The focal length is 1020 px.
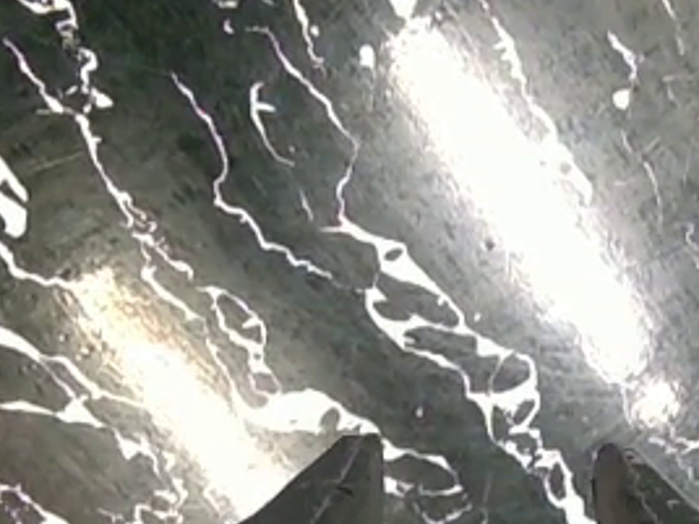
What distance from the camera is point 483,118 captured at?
0.348 m

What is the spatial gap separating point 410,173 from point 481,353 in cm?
6.9

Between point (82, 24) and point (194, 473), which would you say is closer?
point (82, 24)

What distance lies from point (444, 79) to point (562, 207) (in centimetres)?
6.1

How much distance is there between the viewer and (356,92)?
341 millimetres

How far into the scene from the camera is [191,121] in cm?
33.7

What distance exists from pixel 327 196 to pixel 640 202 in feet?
0.367

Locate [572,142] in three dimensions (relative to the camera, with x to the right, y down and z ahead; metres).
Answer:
(0.078, -0.042, 0.352)

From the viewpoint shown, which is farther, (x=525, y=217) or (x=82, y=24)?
(x=525, y=217)

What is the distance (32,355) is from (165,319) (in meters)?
0.043

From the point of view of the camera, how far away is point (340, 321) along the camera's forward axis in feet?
1.156

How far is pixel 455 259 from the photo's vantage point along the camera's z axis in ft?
1.161

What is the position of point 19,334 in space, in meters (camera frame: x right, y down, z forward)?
(-0.103, 0.024, 0.340)

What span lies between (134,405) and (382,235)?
0.327 feet

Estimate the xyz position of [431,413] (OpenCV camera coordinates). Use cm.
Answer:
(3.0, 5.4, 36.1)

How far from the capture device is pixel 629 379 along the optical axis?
1.212 ft

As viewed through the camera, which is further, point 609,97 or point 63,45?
point 609,97

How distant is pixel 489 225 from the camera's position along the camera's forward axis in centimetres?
35.3

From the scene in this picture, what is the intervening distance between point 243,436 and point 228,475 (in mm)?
15

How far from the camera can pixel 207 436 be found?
35.3 cm

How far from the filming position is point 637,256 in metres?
0.362
